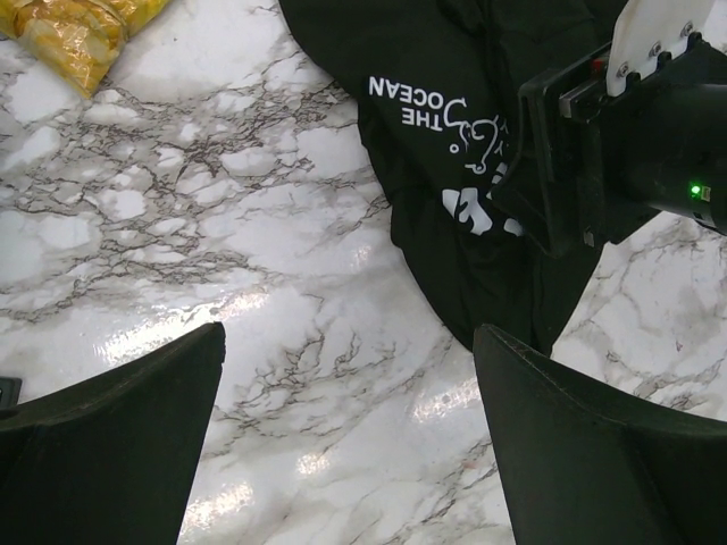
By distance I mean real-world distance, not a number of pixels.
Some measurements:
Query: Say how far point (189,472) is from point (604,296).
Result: 36.6 cm
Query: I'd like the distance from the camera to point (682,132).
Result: 18.0 cm
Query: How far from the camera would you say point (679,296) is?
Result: 39.6 cm
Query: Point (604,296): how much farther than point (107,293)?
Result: 7.5 cm
